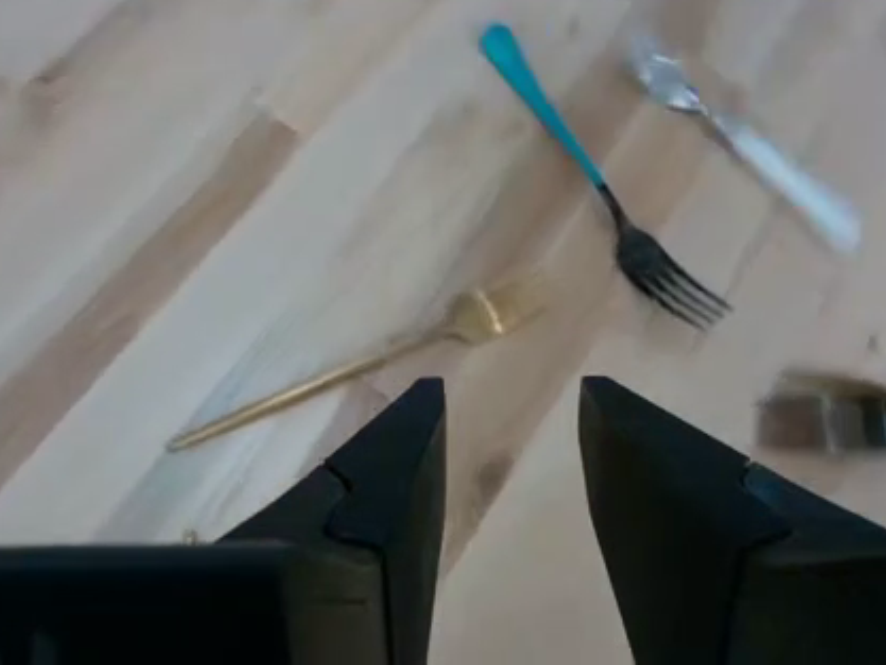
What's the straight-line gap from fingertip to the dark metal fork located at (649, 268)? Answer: 25.5 cm.
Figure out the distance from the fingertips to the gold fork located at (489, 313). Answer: 22.3 cm.
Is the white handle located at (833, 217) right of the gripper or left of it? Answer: Right.
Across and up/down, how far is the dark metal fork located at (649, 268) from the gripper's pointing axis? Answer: Right: 8.9 cm, then down: 5.3 cm.
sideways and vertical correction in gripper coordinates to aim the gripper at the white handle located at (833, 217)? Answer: Right: 19.7 cm, then down: 3.5 cm.
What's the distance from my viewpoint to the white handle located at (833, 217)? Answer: 37.1 cm.
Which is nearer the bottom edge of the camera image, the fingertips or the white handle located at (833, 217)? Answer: The fingertips.
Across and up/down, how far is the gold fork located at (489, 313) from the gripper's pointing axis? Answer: Right: 0.8 cm, then down: 6.9 cm.
